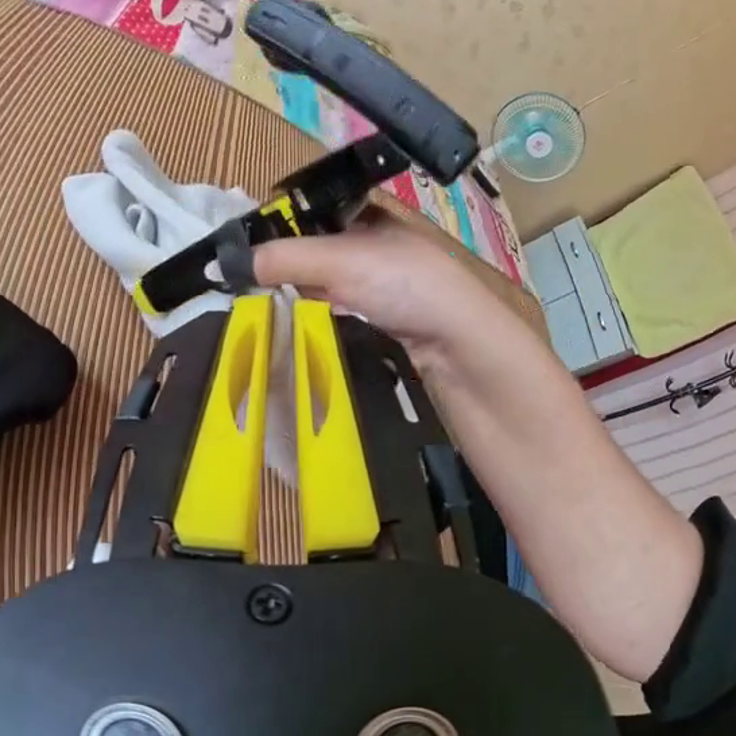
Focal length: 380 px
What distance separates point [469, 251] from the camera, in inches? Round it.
39 in
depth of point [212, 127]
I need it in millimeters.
403 mm
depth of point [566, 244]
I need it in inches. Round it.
81 in
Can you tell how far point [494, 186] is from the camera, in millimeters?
1308 mm
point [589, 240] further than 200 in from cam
no
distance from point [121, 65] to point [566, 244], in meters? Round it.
2.31 m
